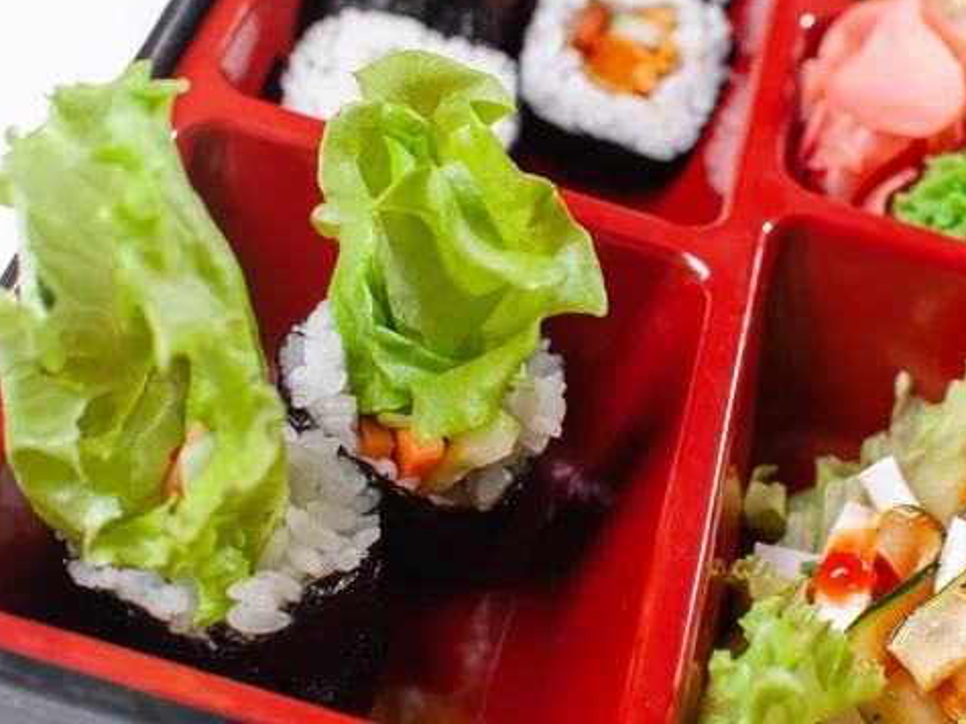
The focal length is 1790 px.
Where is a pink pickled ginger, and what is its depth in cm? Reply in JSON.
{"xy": [895, 96], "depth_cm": 33.3}
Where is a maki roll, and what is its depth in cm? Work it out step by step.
Position in the image: (438, 310)
Edge pixels: (426, 53), (442, 578)
Size in the image = sqrt((442 - 426)^2 + (578 - 53)^2) = 525 px
Real size ≈ 7.3 cm
Distance from the camera = focal length * real size / size in the image = 1790 * 7.3 / 525 = 24.9 cm
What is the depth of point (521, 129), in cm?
35.8
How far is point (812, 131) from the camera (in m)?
0.336
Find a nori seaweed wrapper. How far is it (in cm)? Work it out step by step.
Position in the image: (279, 655)
Edge pixels: (88, 631), (385, 631)
Size in the image = 385 - 88 = 297 px
Real size ≈ 4.2 cm
Distance from the camera = focal length * real size / size in the image = 1790 * 4.2 / 297 = 25.3 cm
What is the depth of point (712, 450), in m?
0.265
